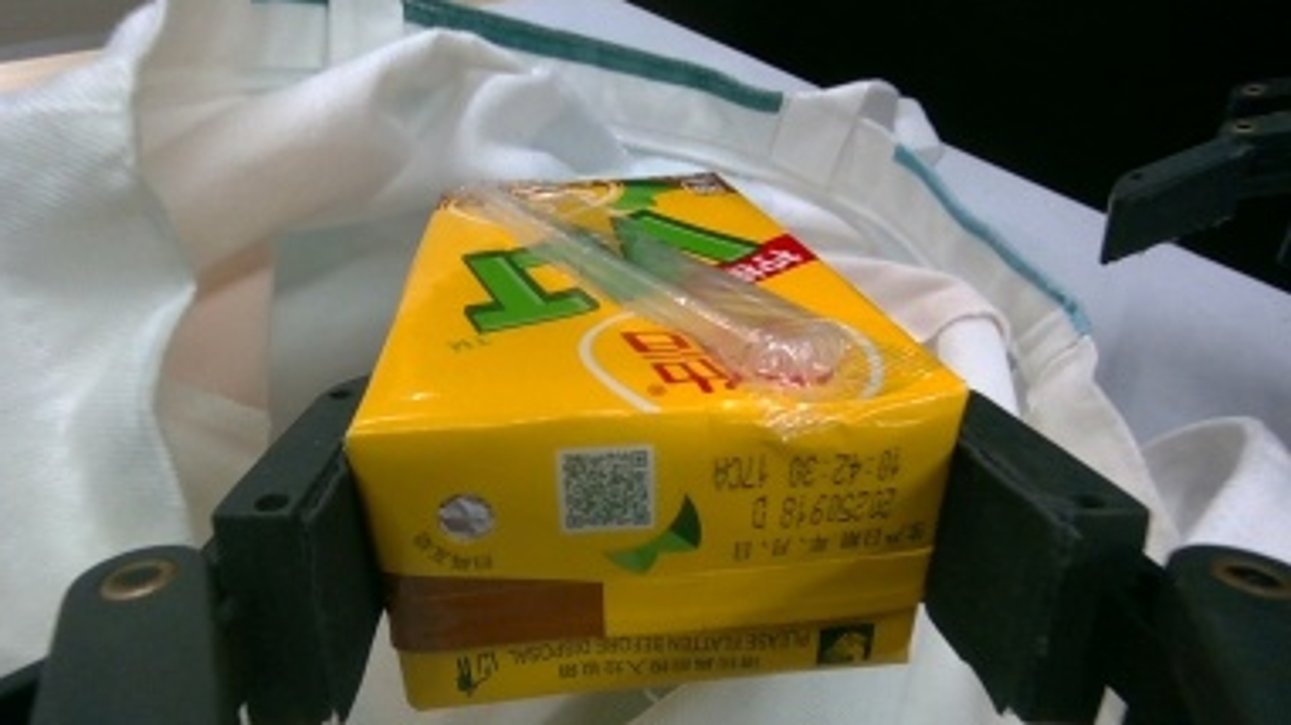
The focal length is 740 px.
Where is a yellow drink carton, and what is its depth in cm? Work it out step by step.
Location: (635, 536)
Edge pixels: (351, 460), (965, 399)
Apparent size = √((965 − 351)² + (460 − 399)²) = 617 px
Real size ≈ 6.3 cm
Distance = focal length × real size ÷ apparent size = 740 × 6.3 ÷ 617 = 7.6 cm
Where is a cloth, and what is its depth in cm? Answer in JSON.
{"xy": [259, 137], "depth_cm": 15.8}
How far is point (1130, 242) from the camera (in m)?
0.21
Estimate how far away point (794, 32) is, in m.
0.60
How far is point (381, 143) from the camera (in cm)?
18.9
